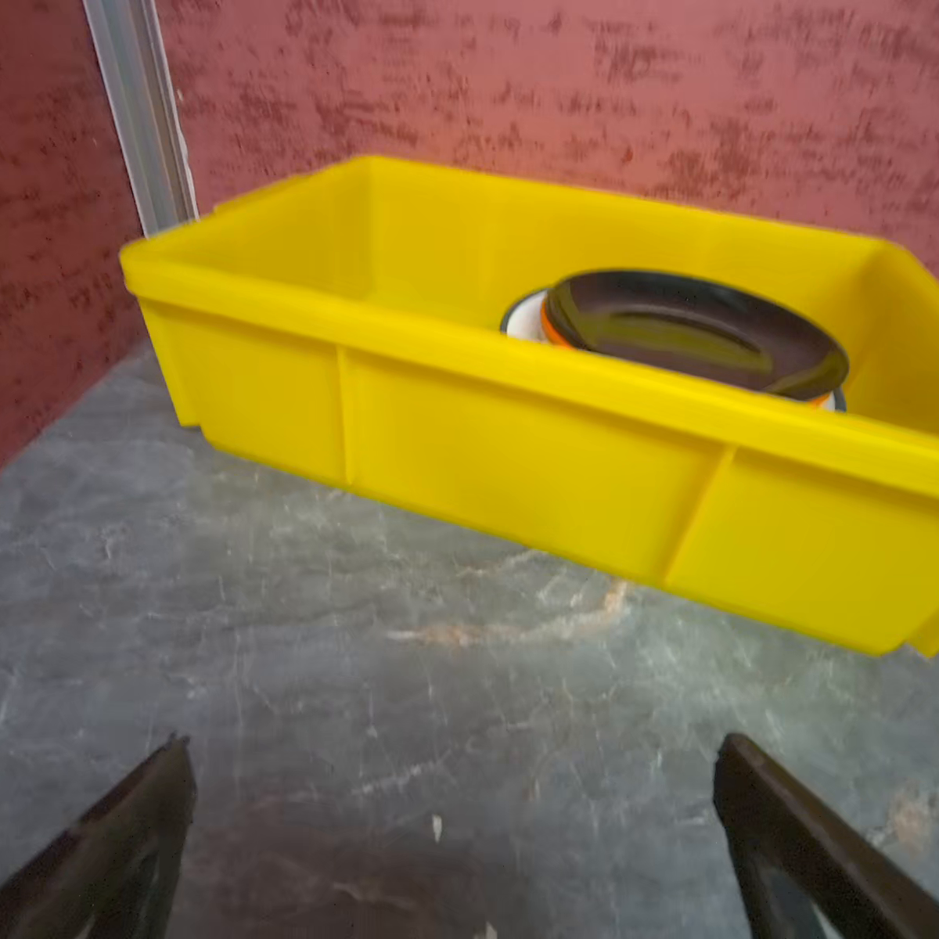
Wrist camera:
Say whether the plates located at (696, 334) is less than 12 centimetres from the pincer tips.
no
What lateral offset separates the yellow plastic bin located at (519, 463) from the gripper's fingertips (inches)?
1.2 inches to the right
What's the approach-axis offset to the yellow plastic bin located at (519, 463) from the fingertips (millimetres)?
about 133 millimetres
